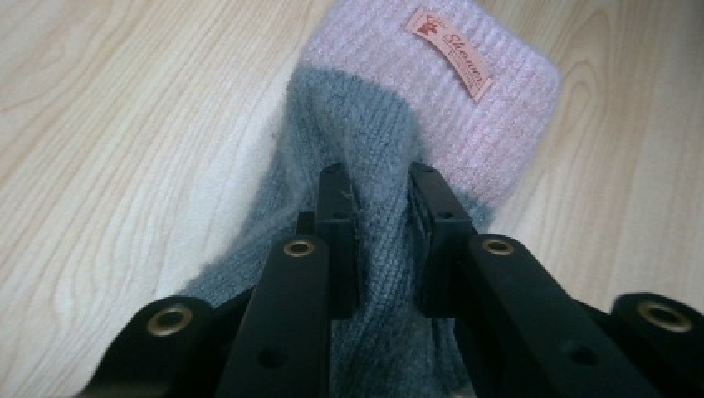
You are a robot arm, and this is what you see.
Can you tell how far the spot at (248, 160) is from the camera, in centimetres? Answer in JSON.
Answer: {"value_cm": 16.1}
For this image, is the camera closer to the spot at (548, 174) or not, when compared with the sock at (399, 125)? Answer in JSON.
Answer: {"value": false}
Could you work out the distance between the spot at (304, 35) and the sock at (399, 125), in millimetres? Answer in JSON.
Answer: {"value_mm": 116}
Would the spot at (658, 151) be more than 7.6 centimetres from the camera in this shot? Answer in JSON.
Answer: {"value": true}
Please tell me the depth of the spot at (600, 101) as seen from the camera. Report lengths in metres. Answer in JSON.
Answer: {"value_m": 0.177}
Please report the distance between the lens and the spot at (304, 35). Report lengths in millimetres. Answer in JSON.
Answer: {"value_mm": 183}
